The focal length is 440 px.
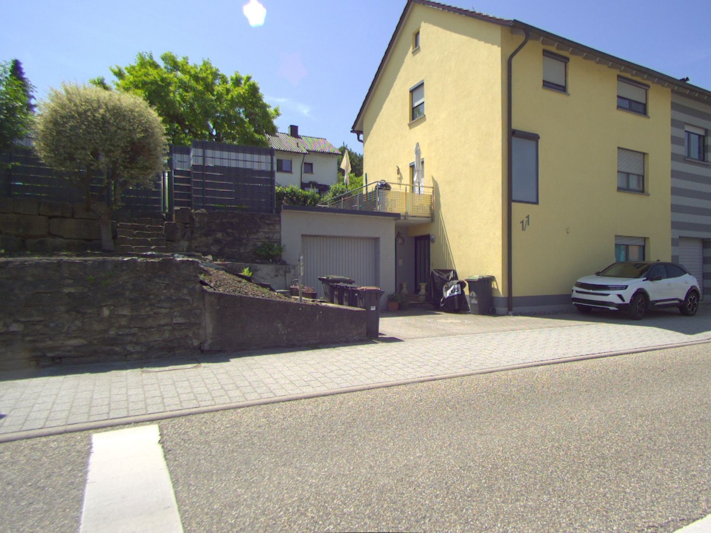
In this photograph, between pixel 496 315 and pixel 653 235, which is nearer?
pixel 496 315

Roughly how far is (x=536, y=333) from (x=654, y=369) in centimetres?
254

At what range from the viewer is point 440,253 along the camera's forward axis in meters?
14.5

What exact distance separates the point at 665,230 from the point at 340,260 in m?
12.3

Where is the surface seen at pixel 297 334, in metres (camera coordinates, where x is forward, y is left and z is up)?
(7.31, 0.95, -1.08)

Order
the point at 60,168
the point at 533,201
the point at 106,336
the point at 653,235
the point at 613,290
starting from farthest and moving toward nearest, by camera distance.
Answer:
the point at 653,235 > the point at 533,201 > the point at 613,290 > the point at 60,168 > the point at 106,336

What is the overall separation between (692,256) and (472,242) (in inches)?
434

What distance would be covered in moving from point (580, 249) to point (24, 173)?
15.0 m

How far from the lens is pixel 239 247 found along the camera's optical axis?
1150 centimetres

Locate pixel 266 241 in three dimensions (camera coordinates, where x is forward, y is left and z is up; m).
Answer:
(11.79, 2.35, 0.64)

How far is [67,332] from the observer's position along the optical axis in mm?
5860

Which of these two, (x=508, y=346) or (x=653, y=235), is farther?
(x=653, y=235)

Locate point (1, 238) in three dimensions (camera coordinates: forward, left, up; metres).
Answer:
(9.52, 7.36, 0.55)

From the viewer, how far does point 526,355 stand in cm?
687

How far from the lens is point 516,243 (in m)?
12.4

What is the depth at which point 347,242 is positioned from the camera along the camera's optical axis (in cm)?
1304

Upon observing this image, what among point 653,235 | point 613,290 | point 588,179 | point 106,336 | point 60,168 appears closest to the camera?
point 106,336

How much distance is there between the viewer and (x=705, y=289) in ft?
55.6

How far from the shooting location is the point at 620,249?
48.8 ft

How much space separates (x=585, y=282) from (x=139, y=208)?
1211 centimetres

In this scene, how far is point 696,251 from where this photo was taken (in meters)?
17.4

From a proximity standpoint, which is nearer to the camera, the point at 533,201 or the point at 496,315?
the point at 496,315

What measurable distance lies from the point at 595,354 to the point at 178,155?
432 inches
